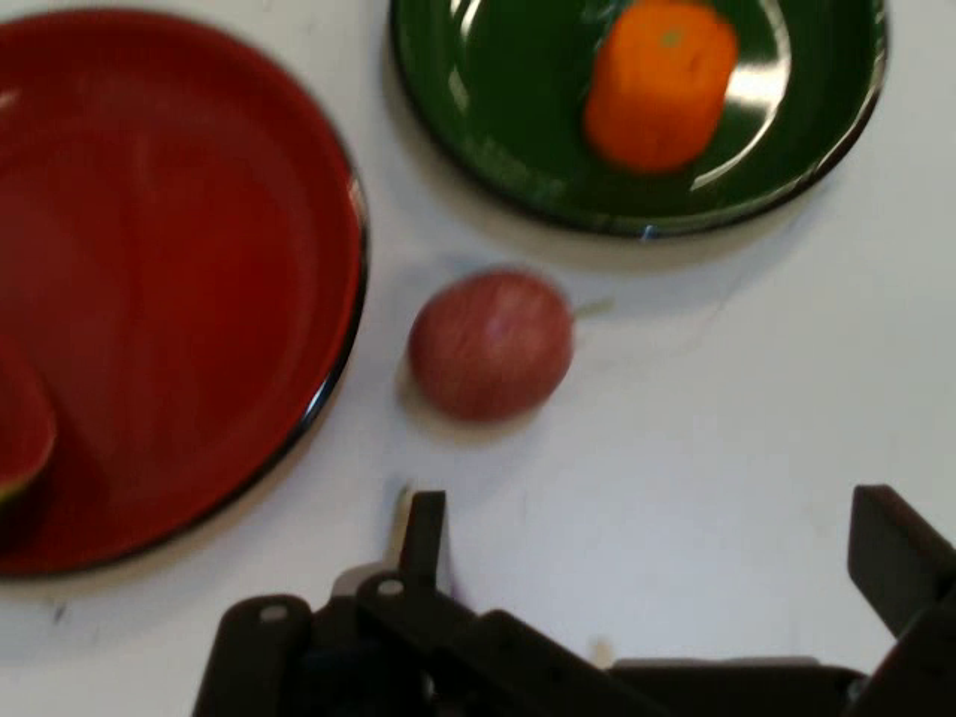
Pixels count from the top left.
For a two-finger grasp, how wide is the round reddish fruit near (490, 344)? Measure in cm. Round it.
Around 6 cm, I'd say.
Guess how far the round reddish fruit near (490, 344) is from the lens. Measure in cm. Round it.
Roughly 34 cm.
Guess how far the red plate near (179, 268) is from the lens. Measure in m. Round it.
Estimated at 0.40 m.
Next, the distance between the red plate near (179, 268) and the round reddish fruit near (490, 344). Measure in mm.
152 mm or so.
